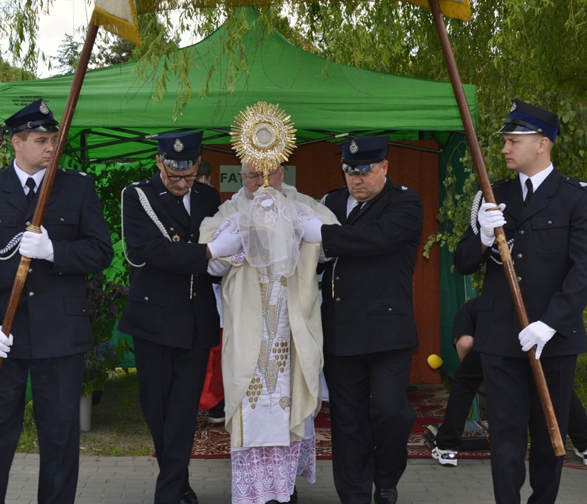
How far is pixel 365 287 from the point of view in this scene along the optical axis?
4.81 m

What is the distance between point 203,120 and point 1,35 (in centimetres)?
687

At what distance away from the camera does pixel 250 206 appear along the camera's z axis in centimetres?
463

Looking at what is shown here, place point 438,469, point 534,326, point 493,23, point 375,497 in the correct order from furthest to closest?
point 493,23
point 438,469
point 375,497
point 534,326

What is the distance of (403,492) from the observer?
215 inches

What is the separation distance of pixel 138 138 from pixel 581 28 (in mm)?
3529

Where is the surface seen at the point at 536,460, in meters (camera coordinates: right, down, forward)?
(1.17, 1.00, 4.47)

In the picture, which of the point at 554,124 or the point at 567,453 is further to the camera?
the point at 567,453

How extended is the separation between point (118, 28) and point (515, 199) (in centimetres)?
205

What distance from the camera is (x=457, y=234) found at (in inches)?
275

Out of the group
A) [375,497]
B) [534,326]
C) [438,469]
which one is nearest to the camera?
[534,326]

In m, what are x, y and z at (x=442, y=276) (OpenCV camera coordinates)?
(1.37, 0.23, 8.54)

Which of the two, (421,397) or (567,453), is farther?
(421,397)

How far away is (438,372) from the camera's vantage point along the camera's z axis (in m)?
8.80

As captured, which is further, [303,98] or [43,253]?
[303,98]

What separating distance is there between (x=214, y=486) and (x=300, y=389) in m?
1.21

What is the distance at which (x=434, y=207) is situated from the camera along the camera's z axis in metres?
8.62

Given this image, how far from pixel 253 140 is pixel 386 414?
5.13 feet

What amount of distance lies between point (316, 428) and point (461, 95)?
3530 millimetres

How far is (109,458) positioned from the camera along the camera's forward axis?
6225 mm

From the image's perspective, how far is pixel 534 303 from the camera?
4367mm

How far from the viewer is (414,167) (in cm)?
863

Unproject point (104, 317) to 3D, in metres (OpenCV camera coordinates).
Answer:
(-1.44, 0.50, 7.06)
